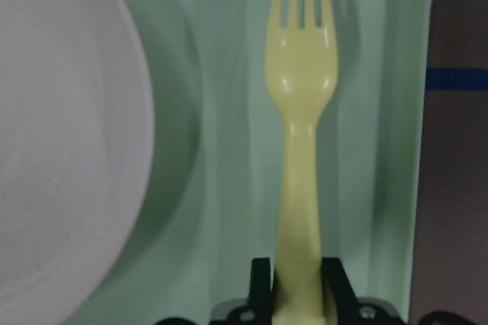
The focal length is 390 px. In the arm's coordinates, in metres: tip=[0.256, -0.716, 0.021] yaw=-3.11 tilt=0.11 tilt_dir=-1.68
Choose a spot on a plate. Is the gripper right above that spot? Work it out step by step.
Plate: at (76, 104)
Going straight down, the gripper lands at: (296, 283)
Offset right in the image ≈ -0.095 m
Offset up in the image ≈ 0.078 m
Image right, in the arm's axes = (cos(yaw), sin(yaw)) = (cos(-3.11), sin(-3.11)) = (-1.000, -0.032)
Image up, in the arm's axes = (-sin(yaw), cos(yaw)) = (0.032, -1.000)
Move = offset right · image right + offset up · image up = -0.095 · (-1.000, -0.032) + 0.078 · (0.032, -1.000) = (0.097, -0.075) m
Goal = tip + move = (0.256, -0.716) + (0.097, -0.075) = (0.353, -0.791) m
Distance to move = √(0.097² + (-0.075)²) = 0.123 m
Lined up (within 0.02 m)? 0.123 ≥ 0.02, so no
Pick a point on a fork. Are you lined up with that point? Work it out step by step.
Fork: at (301, 50)
Going straight down, the gripper lands at: (296, 283)
Offset right in the image ≈ 0.005 m
Offset up in the image ≈ 0.097 m
Image right, in the arm's axes = (cos(yaw), sin(yaw)) = (cos(-3.11), sin(-3.11)) = (-1.000, -0.032)
Image up, in the arm's axes = (-sin(yaw), cos(yaw)) = (0.032, -1.000)
Move = offset right · image right + offset up · image up = 0.005 · (-1.000, -0.032) + 0.097 · (0.032, -1.000) = (-0.002, -0.097) m
Goal = tip + move = (0.256, -0.716) + (-0.002, -0.097) = (0.254, -0.813) m
Distance to move = √((-0.002)² + (-0.097)²) = 0.097 m
Lined up (within 0.02 m)? 0.097 ≥ 0.02, so no
